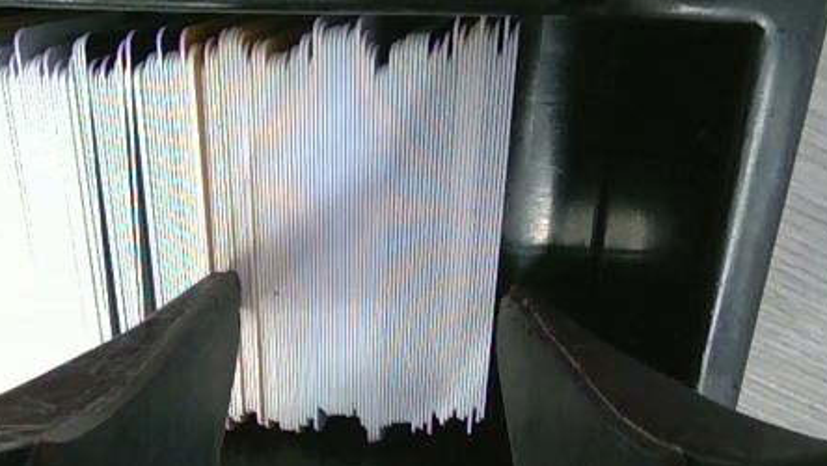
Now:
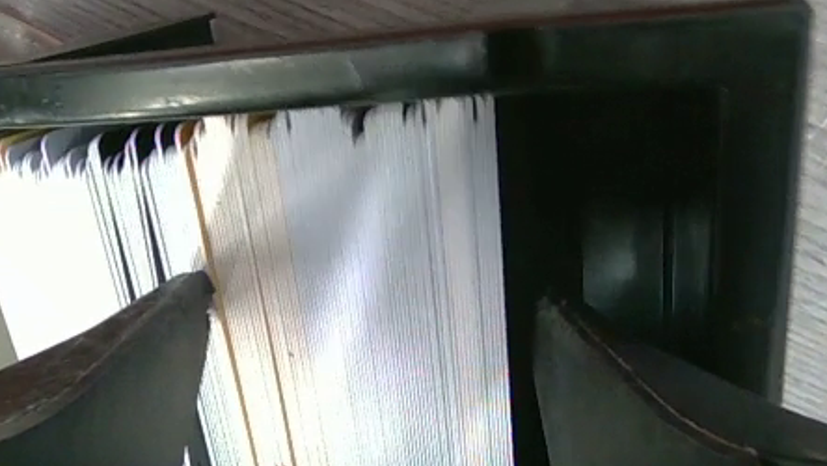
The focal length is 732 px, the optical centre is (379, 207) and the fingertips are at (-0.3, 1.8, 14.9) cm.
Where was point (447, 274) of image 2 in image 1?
[451, 211]
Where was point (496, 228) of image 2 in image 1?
[502, 163]
